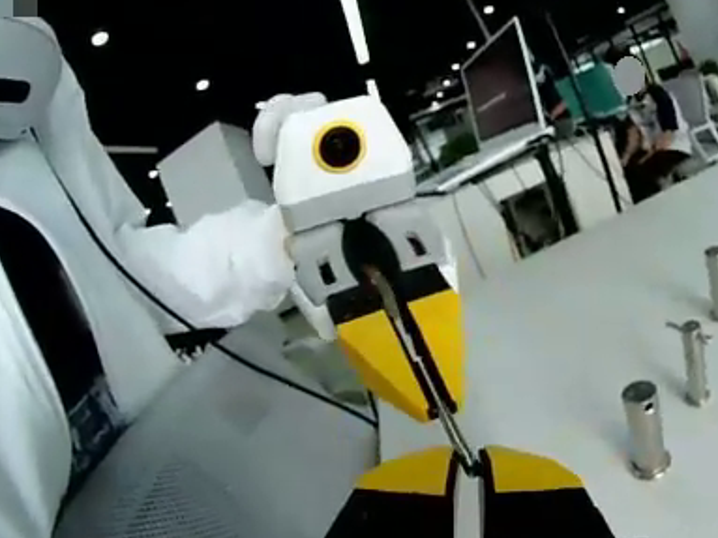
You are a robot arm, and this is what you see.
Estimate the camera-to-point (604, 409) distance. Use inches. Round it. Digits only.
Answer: 9
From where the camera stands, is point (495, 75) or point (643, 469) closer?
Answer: point (643, 469)
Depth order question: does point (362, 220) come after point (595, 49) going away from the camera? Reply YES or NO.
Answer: NO.
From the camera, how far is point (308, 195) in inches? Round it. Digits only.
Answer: 8
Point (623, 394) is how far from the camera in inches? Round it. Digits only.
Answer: 6
